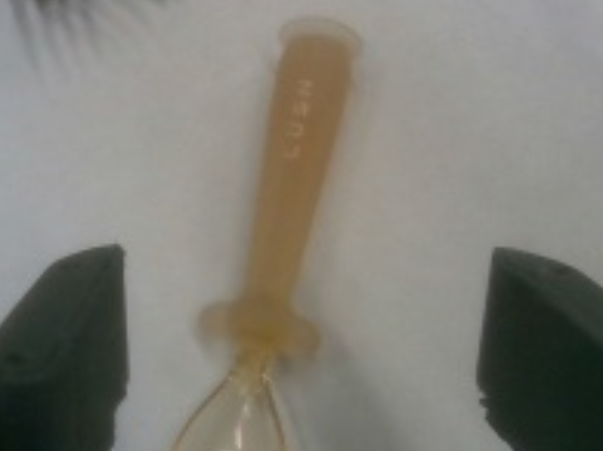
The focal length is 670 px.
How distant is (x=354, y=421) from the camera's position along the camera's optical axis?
152 millimetres

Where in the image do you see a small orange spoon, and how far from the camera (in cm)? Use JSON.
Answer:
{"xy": [261, 387], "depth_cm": 15.0}

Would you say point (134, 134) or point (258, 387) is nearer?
point (258, 387)

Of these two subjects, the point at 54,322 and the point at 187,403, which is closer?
the point at 54,322

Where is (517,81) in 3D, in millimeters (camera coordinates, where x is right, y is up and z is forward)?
(55, 37, 180)

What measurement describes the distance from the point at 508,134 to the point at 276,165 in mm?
61

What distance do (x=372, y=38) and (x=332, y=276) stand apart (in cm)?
6.6

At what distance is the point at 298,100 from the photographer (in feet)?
0.521

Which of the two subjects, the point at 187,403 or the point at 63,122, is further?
the point at 63,122

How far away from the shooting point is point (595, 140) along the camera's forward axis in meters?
0.175

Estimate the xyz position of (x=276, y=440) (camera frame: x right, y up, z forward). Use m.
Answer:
(-0.006, -0.048, 0.150)

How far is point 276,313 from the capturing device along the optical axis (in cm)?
15.0

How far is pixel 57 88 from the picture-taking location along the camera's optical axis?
177mm

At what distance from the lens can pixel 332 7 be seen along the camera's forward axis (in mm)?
186

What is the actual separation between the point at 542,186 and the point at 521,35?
4.3cm

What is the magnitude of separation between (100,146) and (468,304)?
100 millimetres

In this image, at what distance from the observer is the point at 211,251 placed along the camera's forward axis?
0.164m

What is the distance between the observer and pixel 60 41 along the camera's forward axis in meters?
0.182
